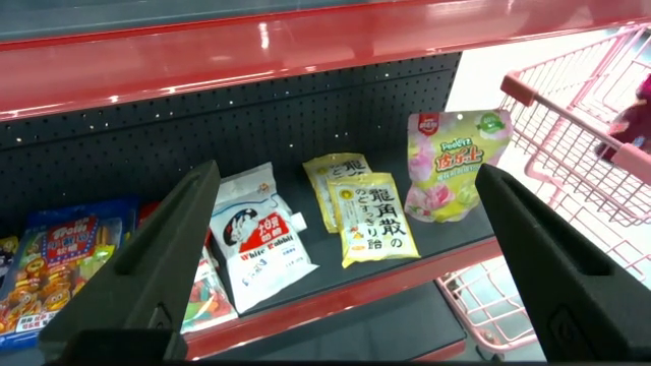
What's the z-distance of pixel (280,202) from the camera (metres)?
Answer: 0.588
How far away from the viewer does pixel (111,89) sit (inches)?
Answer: 7.8
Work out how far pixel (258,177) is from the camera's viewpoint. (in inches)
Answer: 24.1
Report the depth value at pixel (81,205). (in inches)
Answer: 23.2
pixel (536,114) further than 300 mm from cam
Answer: Yes.
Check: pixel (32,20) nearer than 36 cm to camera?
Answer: Yes.
